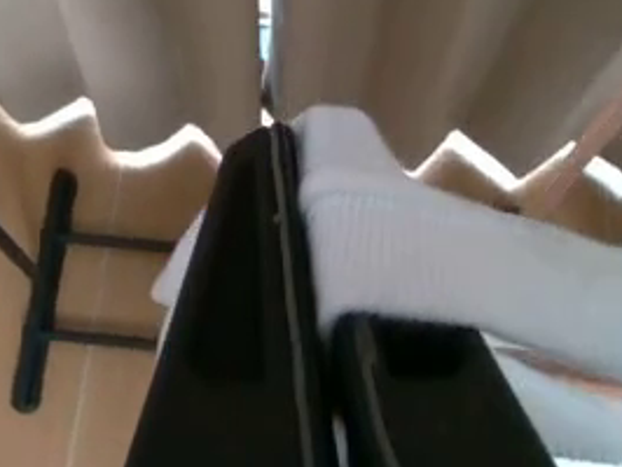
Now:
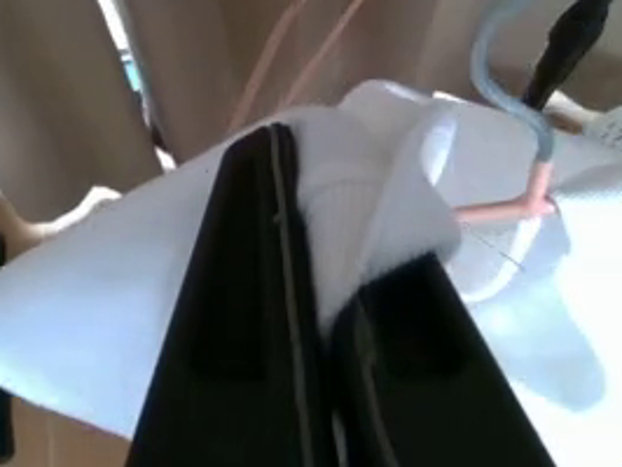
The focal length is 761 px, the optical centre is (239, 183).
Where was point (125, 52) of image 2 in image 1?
[265, 16]
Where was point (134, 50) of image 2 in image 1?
[276, 17]
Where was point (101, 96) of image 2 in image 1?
[222, 55]
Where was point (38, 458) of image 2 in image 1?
[63, 416]
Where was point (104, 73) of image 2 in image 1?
[238, 33]
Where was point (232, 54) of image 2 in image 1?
[377, 41]
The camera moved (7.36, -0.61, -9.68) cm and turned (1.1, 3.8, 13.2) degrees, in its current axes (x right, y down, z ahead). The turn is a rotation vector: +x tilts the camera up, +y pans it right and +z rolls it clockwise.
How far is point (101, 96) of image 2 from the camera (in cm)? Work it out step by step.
In image 1: (222, 55)
Lens distortion: small
Corrected for the turn = (222, 55) rotated by (-1.1, -3.8, -13.2) degrees = (145, 82)
Disparity in x = 145 − 101 = 44 px
Pixels from centre = 145 − 239 = -94 px
Depth = (focal length × move right − pixels from centre × move ahead) ÷ disparity = (761 × 7.36 − (-94) × (-9.68)) ÷ 44 = (5600.96 − 909.92) ÷ 44 = 4691.04 ÷ 44 = 106.6 cm
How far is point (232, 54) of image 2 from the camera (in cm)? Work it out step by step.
In image 1: (377, 41)
Lens distortion: small
Corrected for the turn = (377, 41) rotated by (-1.1, -3.8, -13.2) degrees = (292, 35)
Disparity in x = 292 − 232 = 60 px
Pixels from centre = 292 − 239 = 53 px
Depth = (focal length × move right − pixels from centre × move ahead) ÷ disparity = (761 × 7.36 − 53 × (-9.68)) ÷ 60 = (5600.96 − (-513.04)) ÷ 60 = 6114 ÷ 60 = 101.9 cm
